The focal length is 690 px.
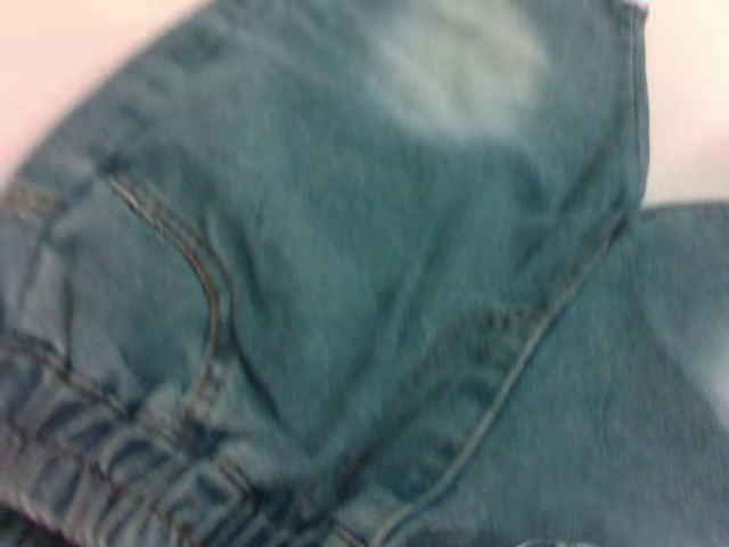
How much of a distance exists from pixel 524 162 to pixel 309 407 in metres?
0.197

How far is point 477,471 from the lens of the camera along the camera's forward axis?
0.268 meters

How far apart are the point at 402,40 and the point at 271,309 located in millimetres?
195

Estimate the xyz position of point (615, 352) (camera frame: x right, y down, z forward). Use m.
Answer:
(0.122, 0.036, 0.331)

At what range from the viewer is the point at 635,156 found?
395 millimetres

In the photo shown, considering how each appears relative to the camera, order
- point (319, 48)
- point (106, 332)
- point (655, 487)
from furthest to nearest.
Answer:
point (319, 48) > point (655, 487) > point (106, 332)

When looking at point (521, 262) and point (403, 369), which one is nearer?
point (403, 369)

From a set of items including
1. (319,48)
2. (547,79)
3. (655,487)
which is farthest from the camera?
(547,79)

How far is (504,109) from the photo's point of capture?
0.392 metres

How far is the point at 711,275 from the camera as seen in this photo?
38.4 cm

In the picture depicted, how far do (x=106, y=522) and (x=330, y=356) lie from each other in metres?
0.099

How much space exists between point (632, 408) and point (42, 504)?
0.245 m

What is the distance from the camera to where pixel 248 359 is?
0.257m

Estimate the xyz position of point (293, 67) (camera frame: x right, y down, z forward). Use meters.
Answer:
(-0.031, -0.103, 0.343)

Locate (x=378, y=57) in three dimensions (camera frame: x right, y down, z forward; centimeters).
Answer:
(1.2, -11.7, 37.2)

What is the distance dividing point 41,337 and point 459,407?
0.514 feet

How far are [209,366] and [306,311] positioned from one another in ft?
0.145

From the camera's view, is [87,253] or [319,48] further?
[319,48]

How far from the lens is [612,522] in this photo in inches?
11.16

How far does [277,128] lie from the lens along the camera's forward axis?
318 millimetres

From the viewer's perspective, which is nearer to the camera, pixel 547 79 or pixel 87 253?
pixel 87 253

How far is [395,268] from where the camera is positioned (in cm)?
30.7

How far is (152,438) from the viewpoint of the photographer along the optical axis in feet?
0.735
